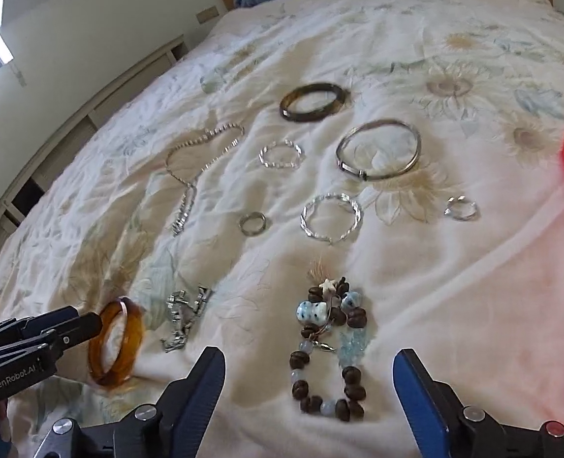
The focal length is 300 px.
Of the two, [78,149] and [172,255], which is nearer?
[172,255]

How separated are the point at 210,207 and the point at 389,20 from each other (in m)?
0.586

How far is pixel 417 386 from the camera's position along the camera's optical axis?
0.077 metres

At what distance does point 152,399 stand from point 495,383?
19.4 cm

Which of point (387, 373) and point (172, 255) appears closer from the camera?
point (387, 373)

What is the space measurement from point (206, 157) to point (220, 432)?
282mm

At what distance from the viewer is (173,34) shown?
1.757 metres

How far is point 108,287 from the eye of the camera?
0.249 m

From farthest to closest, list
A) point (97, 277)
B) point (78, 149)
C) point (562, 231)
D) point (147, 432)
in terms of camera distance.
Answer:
point (78, 149) → point (97, 277) → point (562, 231) → point (147, 432)

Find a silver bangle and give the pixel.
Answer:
(379, 150)

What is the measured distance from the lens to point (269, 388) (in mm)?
140

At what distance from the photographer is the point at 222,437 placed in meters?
0.120

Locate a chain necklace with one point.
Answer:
(198, 165)

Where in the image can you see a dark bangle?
(312, 101)

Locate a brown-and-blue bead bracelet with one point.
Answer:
(329, 348)

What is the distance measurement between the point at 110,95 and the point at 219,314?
1779 millimetres

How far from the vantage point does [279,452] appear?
111mm

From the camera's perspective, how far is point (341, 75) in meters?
0.349

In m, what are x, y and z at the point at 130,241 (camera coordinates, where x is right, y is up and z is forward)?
(-0.150, -0.008, 0.273)

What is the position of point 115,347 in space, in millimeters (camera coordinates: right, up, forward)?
(-133, -87, 200)

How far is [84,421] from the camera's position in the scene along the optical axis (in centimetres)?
15.7
